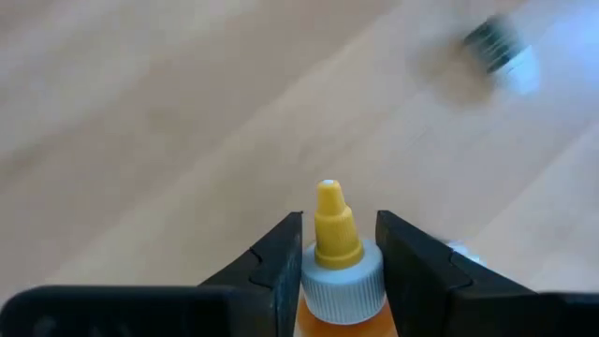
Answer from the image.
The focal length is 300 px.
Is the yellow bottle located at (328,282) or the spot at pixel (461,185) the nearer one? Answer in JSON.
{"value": "yellow bottle located at (328,282)"}

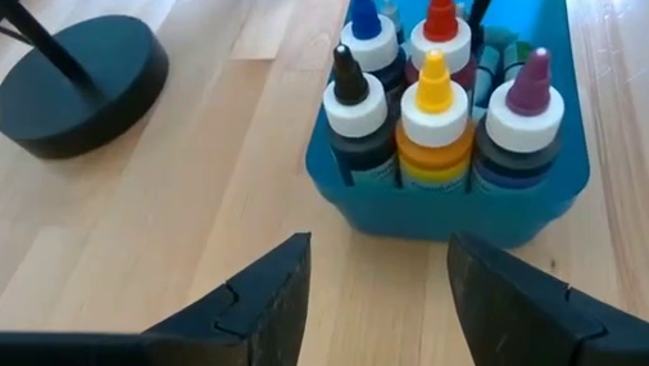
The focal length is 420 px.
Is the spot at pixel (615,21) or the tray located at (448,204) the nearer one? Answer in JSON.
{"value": "tray located at (448,204)"}

